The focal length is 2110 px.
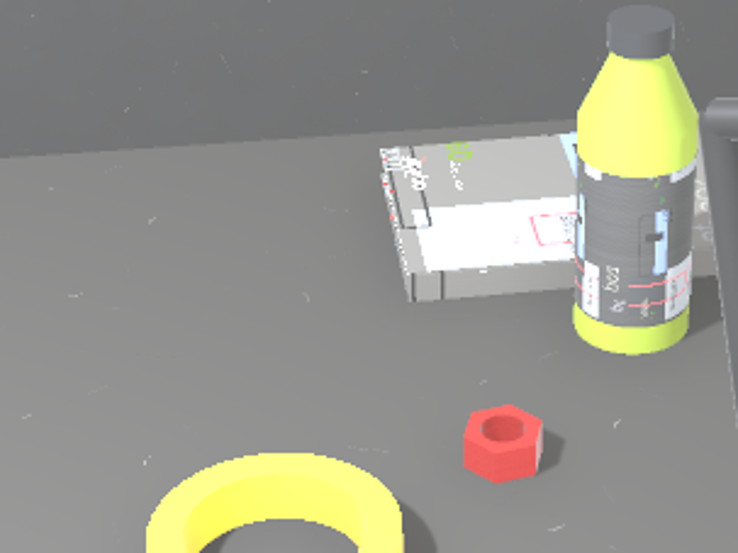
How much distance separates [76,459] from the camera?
956 millimetres

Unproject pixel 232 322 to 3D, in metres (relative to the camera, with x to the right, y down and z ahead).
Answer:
(-0.067, 0.023, 1.045)

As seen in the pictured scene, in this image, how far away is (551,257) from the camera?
3.458 feet

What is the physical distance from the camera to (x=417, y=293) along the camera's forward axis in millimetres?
1052

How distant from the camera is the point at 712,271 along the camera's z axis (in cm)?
106.4

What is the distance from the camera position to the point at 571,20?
1.231 m

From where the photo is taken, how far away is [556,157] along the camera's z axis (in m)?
1.140

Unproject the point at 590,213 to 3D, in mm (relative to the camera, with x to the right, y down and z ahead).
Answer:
(103, -29, 980)

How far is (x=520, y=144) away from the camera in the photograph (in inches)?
45.39

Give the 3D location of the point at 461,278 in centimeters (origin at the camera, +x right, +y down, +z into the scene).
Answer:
(4.6, 0.1, 105.0)

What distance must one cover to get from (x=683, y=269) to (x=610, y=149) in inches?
3.08

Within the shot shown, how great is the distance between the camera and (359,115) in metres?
1.254

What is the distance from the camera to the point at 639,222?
0.969 m
